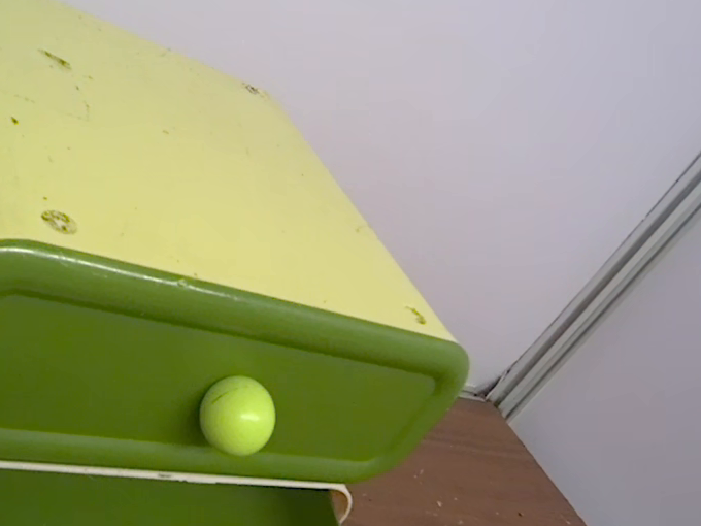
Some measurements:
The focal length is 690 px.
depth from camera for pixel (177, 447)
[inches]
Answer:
Estimated at 8.7 in.
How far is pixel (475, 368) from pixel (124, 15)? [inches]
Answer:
Roughly 22.2 in in a straight line.
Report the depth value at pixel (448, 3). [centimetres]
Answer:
55.5 cm, roughly.
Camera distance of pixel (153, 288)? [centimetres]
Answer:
Roughly 18.6 cm.
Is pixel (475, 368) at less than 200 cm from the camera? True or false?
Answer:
True
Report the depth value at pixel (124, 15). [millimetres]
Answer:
Around 441 mm.
